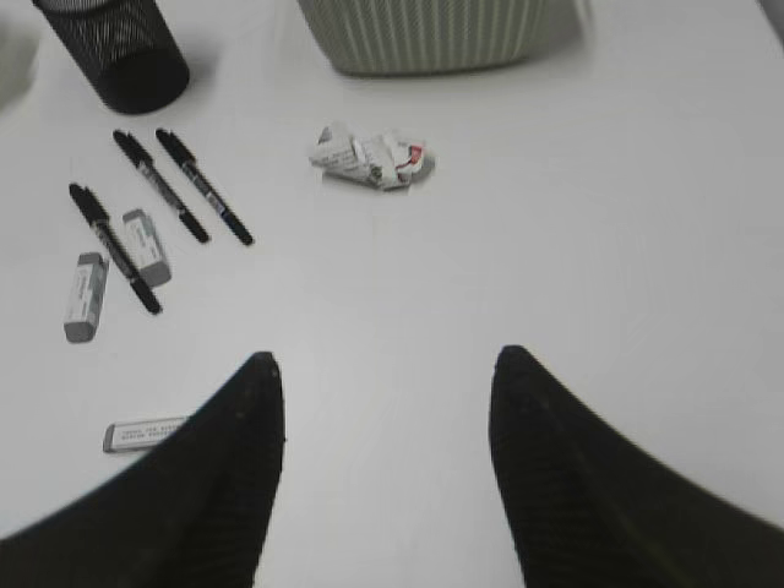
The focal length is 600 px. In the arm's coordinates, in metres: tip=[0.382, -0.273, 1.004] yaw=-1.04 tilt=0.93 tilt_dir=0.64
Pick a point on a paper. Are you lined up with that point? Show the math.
Paper: at (368, 157)
Where the gripper would land if lowered vertically: (444, 517)
Offset right in the picture ≈ -0.038 m
Offset up in the picture ≈ 0.228 m
Picture right, in the arm's axes = (cos(yaw), sin(yaw)) = (cos(-1.04), sin(-1.04)) = (0.506, -0.862)
Picture up, in the arm's axes = (-sin(yaw), cos(yaw)) = (0.862, 0.506)
Move = offset right × picture right + offset up × picture up = -0.038 × (0.506, -0.862) + 0.228 × (0.862, 0.506) = (0.177, 0.148) m
Target = tip + move = (0.382, -0.273) + (0.177, 0.148) = (0.559, -0.125) m
Distance to move = √(0.177² + 0.148²) = 0.231 m
Lined up (within 0.02 m)? 0.231 ≥ 0.02, so no
